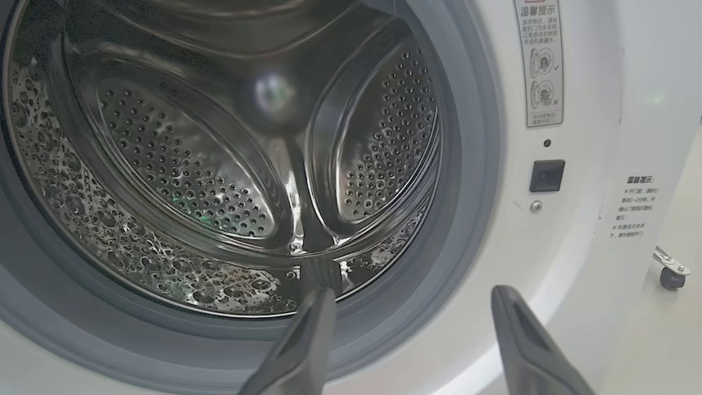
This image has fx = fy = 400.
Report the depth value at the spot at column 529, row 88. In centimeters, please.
about 21 centimeters

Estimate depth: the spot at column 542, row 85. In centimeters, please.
about 21 centimeters

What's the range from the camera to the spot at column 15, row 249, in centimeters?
about 26 centimeters

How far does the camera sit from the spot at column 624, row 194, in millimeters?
about 218 millimeters

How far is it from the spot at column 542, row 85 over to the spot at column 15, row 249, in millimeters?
about 316 millimeters

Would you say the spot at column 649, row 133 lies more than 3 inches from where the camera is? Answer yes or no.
yes

